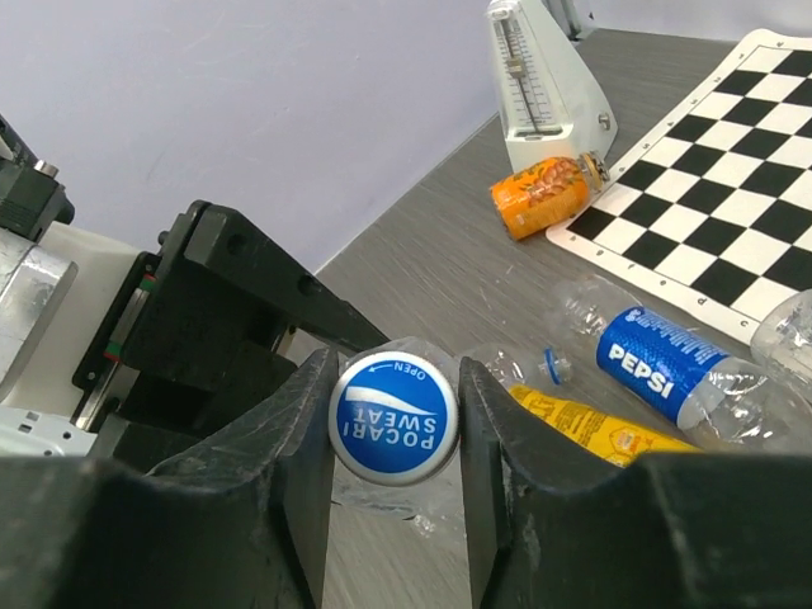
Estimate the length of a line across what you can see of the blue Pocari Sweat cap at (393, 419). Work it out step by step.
Physical size ≈ 2.9 cm
Endpoints: (393, 350), (393, 485)
Size in pixels = 485 - 350 = 135 px
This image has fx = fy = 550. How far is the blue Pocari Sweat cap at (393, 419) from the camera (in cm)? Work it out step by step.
Depth = focal length · physical size / size in pixels = 550 · 2.9 / 135 = 11.8 cm
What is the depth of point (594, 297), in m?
0.435
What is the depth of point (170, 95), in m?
0.632
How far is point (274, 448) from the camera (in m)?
0.084
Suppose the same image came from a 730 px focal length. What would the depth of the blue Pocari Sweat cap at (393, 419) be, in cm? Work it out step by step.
Depth = focal length · physical size / size in pixels = 730 · 2.9 / 135 = 15.7 cm
